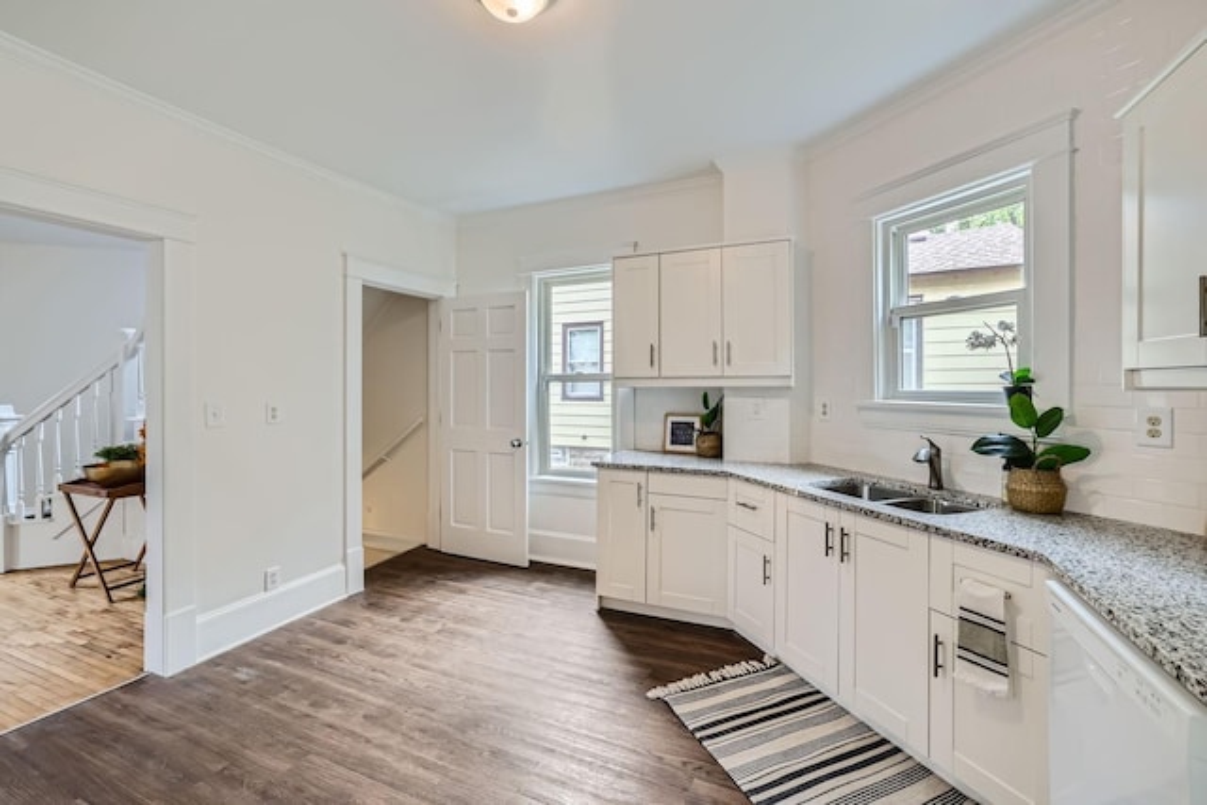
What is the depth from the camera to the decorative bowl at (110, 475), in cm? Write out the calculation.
Opposite edges: (84, 476), (144, 471)
Real span parallel to the image plane ≈ 33.9 cm
Span in the image = √((144 − 84)² + (476 − 471)²) = 60 px
Focal length ≈ 560 px
Distance from the camera = focal length × real span / span in the image = 560 × 33.9 / 60 = 316.4 cm
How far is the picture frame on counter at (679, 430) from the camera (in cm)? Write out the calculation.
Opposite edges: (681, 413), (681, 453)
Real span parallel to the image plane ≈ 26.6 cm
Span in the image = 453 − 413 = 40 px
Distance from the camera = focal length × real span / span in the image = 560 × 26.6 / 40 = 372.4 cm
